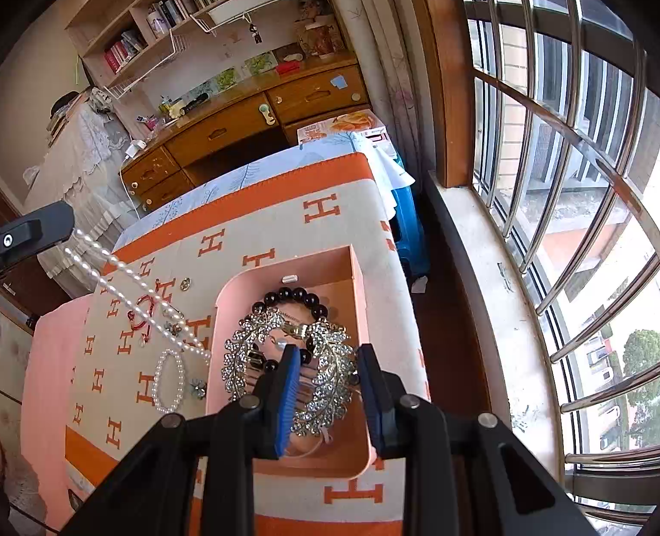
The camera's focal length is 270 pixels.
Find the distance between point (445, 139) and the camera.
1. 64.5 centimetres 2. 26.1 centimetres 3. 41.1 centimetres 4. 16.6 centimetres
1
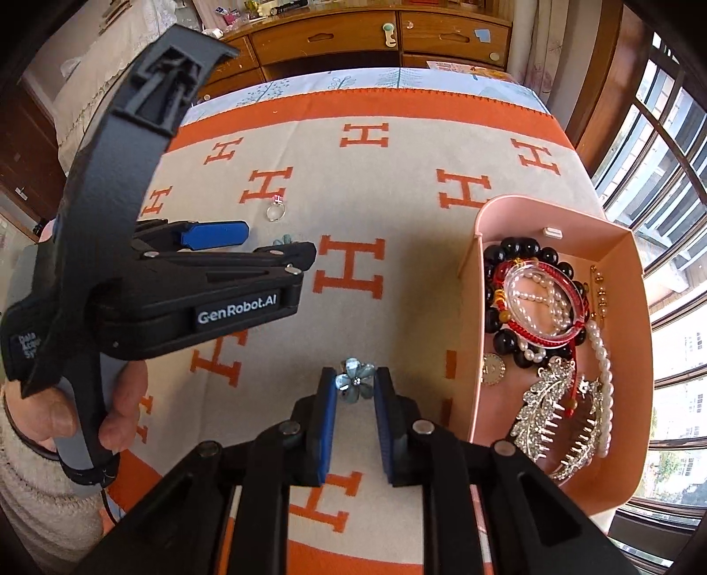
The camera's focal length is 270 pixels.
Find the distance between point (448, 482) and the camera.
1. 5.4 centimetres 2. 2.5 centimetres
1
